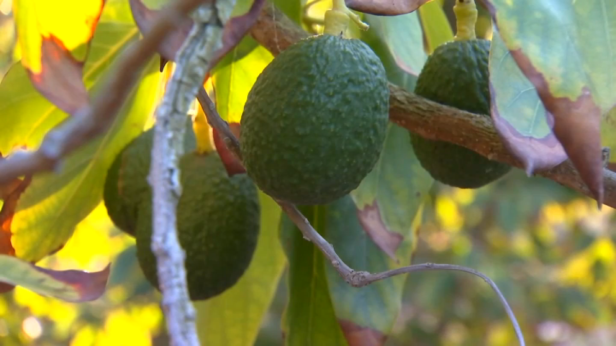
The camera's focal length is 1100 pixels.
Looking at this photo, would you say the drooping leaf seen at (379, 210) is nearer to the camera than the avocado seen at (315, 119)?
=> No.
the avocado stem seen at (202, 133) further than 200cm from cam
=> No.
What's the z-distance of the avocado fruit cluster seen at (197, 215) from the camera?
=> The camera is 67.7cm from the avocado fruit cluster seen at (197, 215).
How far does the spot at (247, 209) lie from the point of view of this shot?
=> Around 68.0cm.
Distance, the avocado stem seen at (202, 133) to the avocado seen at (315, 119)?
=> Around 17.4cm.
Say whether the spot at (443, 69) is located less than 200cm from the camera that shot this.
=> Yes.
